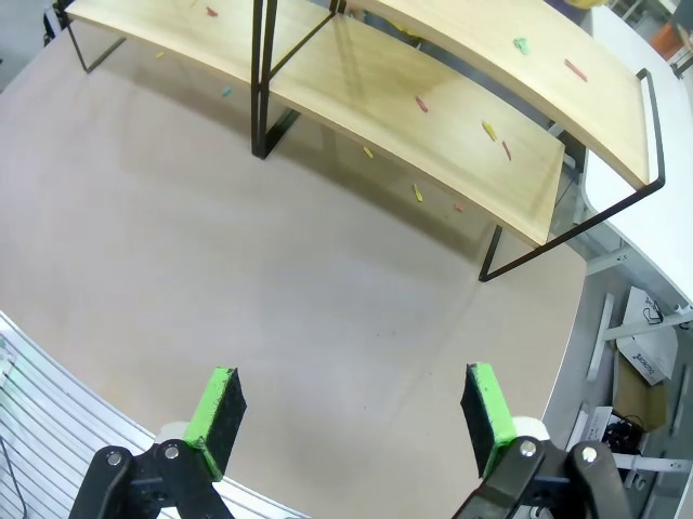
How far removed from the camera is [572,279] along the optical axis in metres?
0.641

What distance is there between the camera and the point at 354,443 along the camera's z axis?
0.498 meters

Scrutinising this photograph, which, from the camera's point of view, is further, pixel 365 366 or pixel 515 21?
pixel 365 366

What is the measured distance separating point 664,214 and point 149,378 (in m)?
1.180

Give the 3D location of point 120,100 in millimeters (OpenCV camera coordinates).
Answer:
(-395, -294, 560)

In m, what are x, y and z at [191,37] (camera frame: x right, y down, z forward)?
(-0.210, -0.311, 0.434)

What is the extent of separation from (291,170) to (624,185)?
30.47 inches

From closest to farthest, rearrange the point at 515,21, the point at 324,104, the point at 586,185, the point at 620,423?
1. the point at 515,21
2. the point at 324,104
3. the point at 586,185
4. the point at 620,423

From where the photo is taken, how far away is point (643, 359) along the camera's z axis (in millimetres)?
1476

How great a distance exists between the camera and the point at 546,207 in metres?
0.466

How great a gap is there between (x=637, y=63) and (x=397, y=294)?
131.0 centimetres

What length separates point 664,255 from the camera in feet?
2.437

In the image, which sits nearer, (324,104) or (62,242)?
(324,104)

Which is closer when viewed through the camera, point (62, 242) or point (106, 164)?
point (62, 242)

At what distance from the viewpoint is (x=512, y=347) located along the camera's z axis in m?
0.581

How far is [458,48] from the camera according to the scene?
0.900 feet

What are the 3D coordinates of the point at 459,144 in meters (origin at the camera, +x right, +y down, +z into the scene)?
(0.142, -0.156, 0.463)

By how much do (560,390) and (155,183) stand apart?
161.4cm

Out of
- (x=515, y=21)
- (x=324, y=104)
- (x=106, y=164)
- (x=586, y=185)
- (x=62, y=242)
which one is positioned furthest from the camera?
(x=586, y=185)

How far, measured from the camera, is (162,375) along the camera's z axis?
18.61 inches

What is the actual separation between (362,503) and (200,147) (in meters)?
0.582

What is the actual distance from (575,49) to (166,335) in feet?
1.995

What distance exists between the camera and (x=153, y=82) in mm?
580
